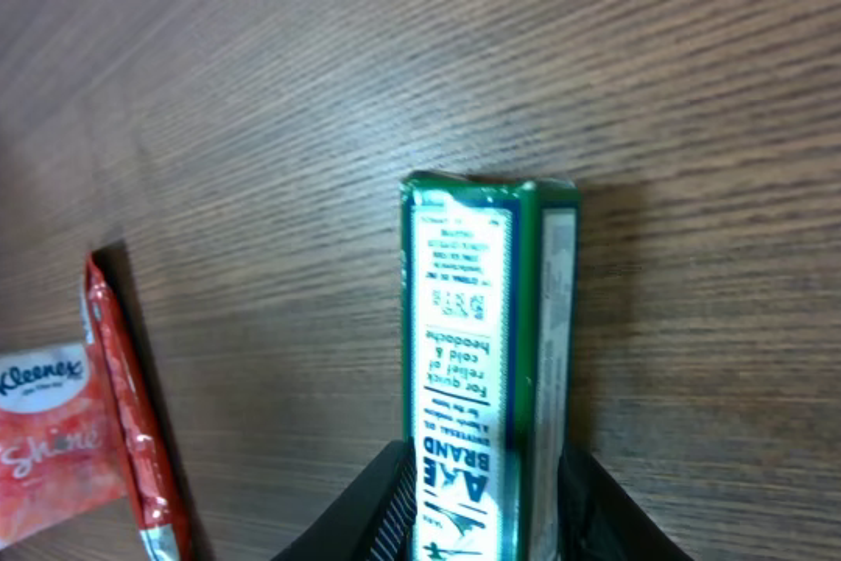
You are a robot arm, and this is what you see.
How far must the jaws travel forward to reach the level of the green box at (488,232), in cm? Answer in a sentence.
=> Measured along the approach axis, the fingertips are short of the green box at (488,232) by 0.7 cm.
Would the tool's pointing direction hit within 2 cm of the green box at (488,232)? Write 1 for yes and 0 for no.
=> 0
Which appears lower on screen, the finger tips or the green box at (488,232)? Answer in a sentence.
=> In the 2D image, the finger tips appear lower than the green box at (488,232).
